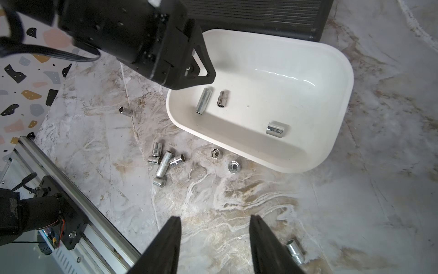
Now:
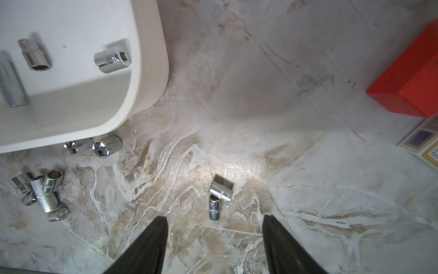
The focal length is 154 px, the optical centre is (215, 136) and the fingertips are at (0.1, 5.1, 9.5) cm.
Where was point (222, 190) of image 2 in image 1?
[298, 251]
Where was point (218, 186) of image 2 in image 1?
[296, 246]
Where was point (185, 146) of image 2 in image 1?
[283, 201]
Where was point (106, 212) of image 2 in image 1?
[191, 203]
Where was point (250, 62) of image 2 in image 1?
[359, 183]
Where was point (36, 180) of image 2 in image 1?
[169, 153]
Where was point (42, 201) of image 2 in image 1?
[160, 167]
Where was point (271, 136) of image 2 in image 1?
[353, 238]
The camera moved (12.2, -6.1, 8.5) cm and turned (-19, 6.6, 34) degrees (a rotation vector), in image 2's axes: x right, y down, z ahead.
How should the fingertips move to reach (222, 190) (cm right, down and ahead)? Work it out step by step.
In image 1: (298, 251)
Lens distortion: small
Corrected for the turn = (298, 251) rotated by (19, -6.6, -34) degrees = (297, 136)
Parallax in x = 297 - 222 = 75 px
Pixels from centre = 297 - 215 = 82 px
Depth = (focal length * move right - pixels from centre * move ahead) / parallax = (154 * 12.2 - 82 * 8.5) / 75 = (1878.8 - 697) / 75 = 1181.8 / 75 = 15.8 cm
Right of the camera ≈ 0.6 cm
Down from the camera ≈ 5.2 cm
From the fingertips = (right, down, depth) - fingertips = (0.6, 5.2, 15.8) - (0.1, 5.1, 9.5) = (0.5, 0.1, 6.3) cm
Is that point where the fingertips would close? no
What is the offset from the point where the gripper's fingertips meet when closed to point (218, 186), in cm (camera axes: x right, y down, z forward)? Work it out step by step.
In image 1: (296, 246)
Lens distortion: small
Corrected for the turn = (296, 246) rotated by (19, -6.6, -34) degrees = (294, 134)
Parallax in x = 294 - 218 = 76 px
Pixels from centre = 294 - 215 = 79 px
Depth = (focal length * move right - pixels from centre * move ahead) / parallax = (154 * 12.2 - 79 * 8.5) / 76 = (1878.8 - 671.5) / 76 = 1207.3 / 76 = 15.9 cm
Right of the camera ≈ 0.3 cm
Down from the camera ≈ 4.9 cm
From the fingertips = (right, down, depth) - fingertips = (0.3, 4.9, 15.9) - (0.1, 5.1, 9.5) = (0.2, -0.2, 6.4) cm
Is that point where the fingertips would close? no
